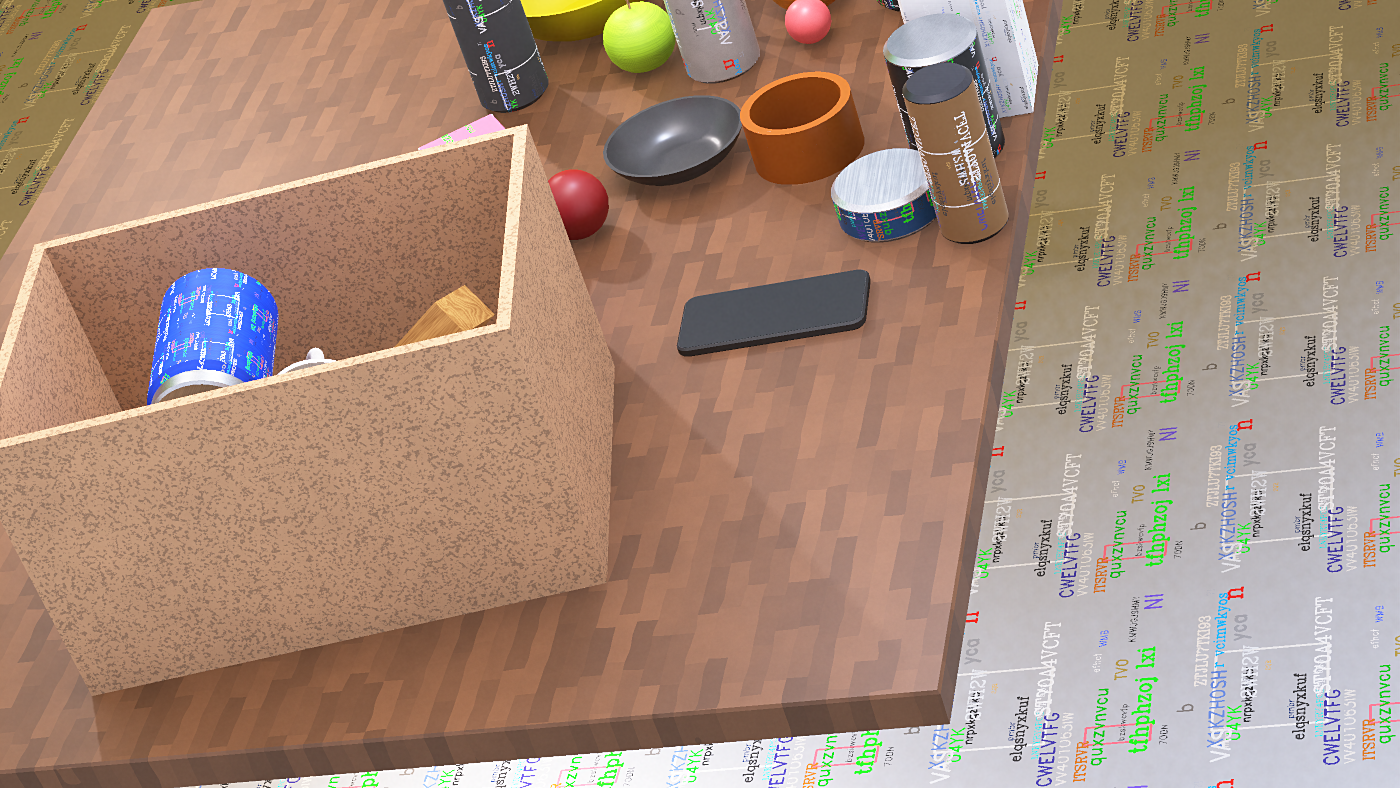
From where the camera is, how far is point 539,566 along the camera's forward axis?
209.9 cm

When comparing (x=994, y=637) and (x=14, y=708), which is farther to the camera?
(x=994, y=637)

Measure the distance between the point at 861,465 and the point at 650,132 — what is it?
525 millimetres

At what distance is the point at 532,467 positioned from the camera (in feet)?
6.726

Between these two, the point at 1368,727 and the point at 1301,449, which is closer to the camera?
the point at 1368,727

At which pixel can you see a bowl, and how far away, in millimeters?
(674, 140), 2556 millimeters

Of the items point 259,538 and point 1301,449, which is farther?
point 1301,449

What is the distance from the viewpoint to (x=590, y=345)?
7.357 ft

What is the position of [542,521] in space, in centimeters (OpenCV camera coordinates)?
(-10.7, 8.6, 207.7)

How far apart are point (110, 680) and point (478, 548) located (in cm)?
28.9

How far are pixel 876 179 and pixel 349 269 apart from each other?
1.360ft

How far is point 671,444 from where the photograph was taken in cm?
221.8

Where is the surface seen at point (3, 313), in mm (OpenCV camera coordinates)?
(-601, -69, 2645)

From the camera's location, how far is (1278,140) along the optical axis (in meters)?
3.789

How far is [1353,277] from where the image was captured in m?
3.521

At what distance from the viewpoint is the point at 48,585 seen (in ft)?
6.917

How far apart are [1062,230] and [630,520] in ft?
5.587

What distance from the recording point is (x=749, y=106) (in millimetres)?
2479
